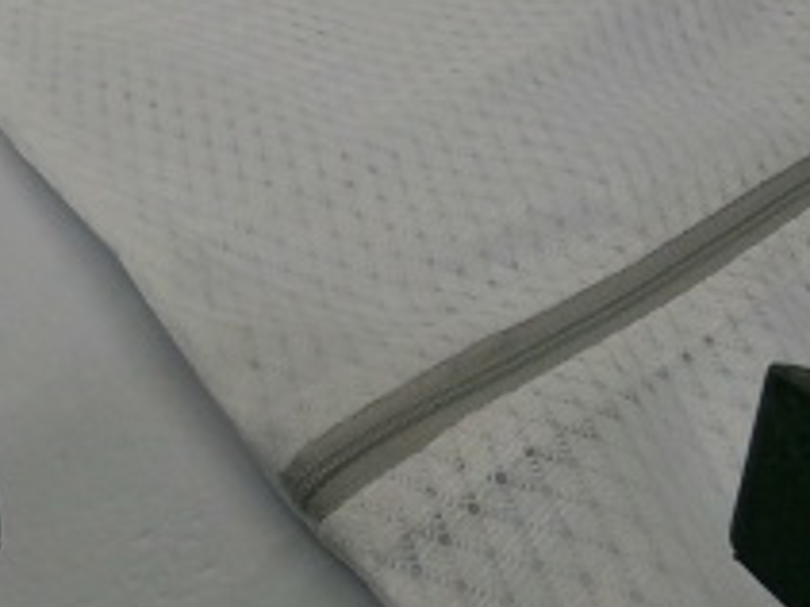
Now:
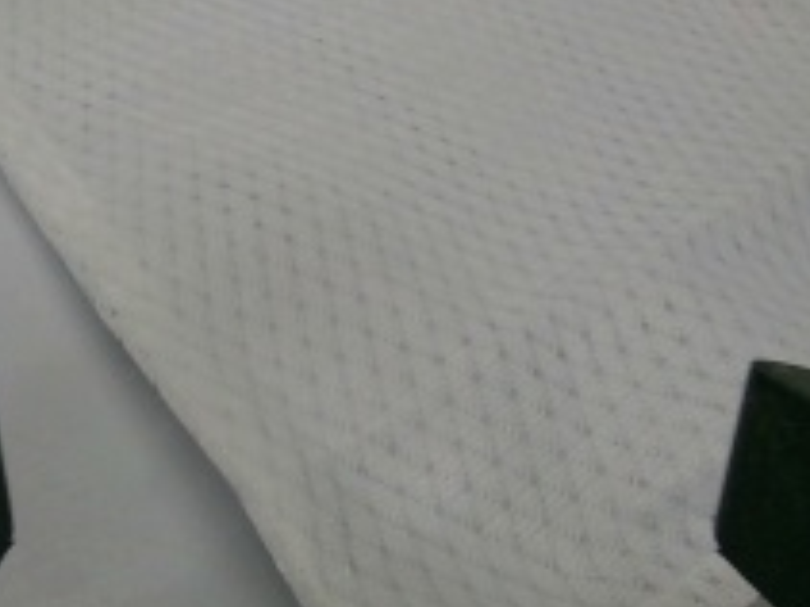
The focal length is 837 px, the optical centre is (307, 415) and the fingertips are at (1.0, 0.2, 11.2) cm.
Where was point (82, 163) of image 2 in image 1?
[10, 50]
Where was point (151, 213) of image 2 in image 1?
[65, 81]
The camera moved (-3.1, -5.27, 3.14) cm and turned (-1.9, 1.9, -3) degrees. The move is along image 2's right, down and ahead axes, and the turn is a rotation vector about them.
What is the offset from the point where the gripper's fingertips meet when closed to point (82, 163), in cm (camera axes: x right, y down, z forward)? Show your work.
In image 1: (10, 50)
Lens distortion: small
With the camera's turn undone = (10, 50) rotated by (1.9, -1.9, 3) degrees = (-6, -5)
Shift in y = -5 - 163 = -168 px
Pixels from centre = -5 - 415 = -420 px
Depth = (focal length * move down - pixels from centre * move ahead) / shift = (837 * (-5.27) - (-420) * 3.14) / (-168) = (-4410.99 - (-1318.8)) / (-168) = -3092.19 / (-168) = 18.4 cm
Right of the camera = (x - centre x) * depth / focal length = (82 - 307) * 18.4 / 837 = -4.9 cm
Down from the camera = (y - centre y) * depth / focal length = (163 - 415) * 18.4 / 837 = -5.5 cm
Offset = (right, down, depth) - fingertips = (-4.9, -5.5, 18.4) - (1.0, 0.2, 11.2) = (-5.9, -5.7, 7.2) cm
If I closed now, would that point be between the fingertips? no
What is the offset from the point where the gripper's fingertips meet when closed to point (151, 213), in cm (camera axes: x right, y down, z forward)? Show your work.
In image 1: (65, 81)
Lens distortion: small
With the camera's turn undone = (65, 81) rotated by (1.9, -1.9, 3) degrees = (50, 32)
Shift in y = 32 - 213 = -181 px
Pixels from centre = 32 - 415 = -383 px
Depth = (focal length * move down - pixels from centre * move ahead) / shift = (837 * (-5.27) - (-383) * 3.14) / (-181) = (-4410.99 - (-1202.62)) / (-181) = -3208.37 / (-181) = 17.7 cm
Right of the camera = (x - centre x) * depth / focal length = (151 - 307) * 17.7 / 837 = -3.3 cm
Down from the camera = (y - centre y) * depth / focal length = (213 - 415) * 17.7 / 837 = -4.3 cm
Offset = (right, down, depth) - fingertips = (-3.3, -4.3, 17.7) - (1.0, 0.2, 11.2) = (-4.3, -4.5, 6.5) cm
If I closed now, would that point be between the fingertips? no
